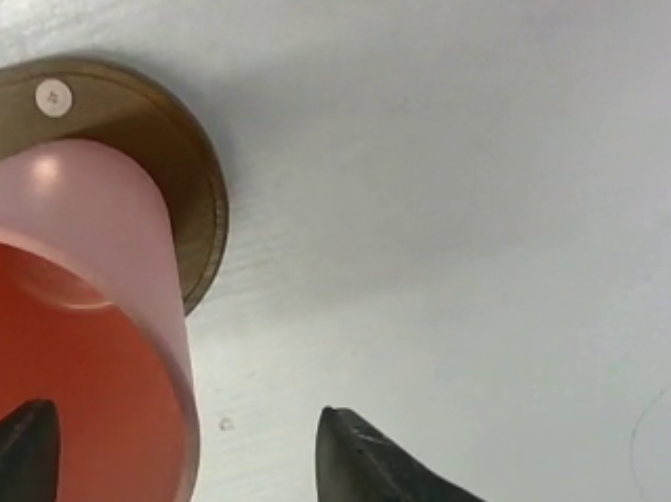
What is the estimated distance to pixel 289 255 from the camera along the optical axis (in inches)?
11.90

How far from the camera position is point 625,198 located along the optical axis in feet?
1.02

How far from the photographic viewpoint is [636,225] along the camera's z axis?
0.32 metres

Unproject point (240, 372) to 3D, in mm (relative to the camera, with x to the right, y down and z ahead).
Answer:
(-37, 47, 316)

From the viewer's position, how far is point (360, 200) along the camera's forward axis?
0.30m

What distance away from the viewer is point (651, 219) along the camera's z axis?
31.5 centimetres

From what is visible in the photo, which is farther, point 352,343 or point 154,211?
point 352,343

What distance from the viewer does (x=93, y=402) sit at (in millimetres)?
215

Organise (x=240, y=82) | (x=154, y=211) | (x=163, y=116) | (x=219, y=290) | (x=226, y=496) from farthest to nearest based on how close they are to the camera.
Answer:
(x=226, y=496) → (x=219, y=290) → (x=240, y=82) → (x=163, y=116) → (x=154, y=211)

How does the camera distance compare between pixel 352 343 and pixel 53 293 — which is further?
pixel 352 343

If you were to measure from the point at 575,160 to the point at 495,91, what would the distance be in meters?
0.04

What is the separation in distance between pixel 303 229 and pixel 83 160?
0.10m

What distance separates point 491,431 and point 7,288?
0.20 m

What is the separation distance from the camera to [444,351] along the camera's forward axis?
1.062 feet

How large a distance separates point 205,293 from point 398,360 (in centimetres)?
8.7

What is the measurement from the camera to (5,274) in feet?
0.84

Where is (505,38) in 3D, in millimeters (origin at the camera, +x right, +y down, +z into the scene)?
(54, -68, 287)

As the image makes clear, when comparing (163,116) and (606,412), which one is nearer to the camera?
(163,116)

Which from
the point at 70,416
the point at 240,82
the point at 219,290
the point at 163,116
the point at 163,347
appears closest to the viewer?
the point at 163,347

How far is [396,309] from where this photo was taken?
0.32m

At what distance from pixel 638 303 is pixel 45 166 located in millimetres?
225

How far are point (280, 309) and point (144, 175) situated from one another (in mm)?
83

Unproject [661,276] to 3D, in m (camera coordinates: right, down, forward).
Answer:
(0.117, 0.010, 0.324)
